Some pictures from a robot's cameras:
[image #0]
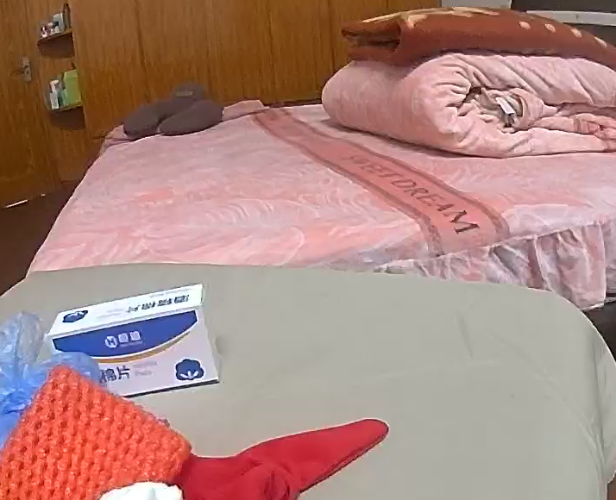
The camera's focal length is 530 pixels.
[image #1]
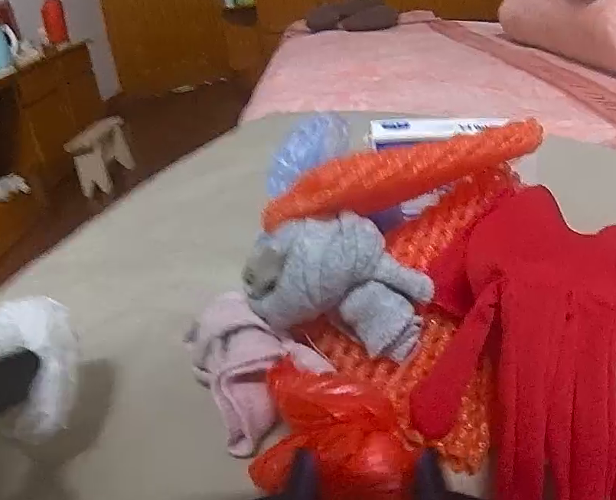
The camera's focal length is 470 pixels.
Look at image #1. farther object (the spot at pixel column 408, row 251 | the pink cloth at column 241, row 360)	spot at pixel column 408, row 251
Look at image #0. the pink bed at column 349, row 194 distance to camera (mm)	878
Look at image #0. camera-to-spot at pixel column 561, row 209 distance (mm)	815
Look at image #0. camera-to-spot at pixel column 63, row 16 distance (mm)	2833
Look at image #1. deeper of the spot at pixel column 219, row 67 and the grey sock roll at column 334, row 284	spot at pixel column 219, row 67
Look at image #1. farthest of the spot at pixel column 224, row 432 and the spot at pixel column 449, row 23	spot at pixel column 449, row 23
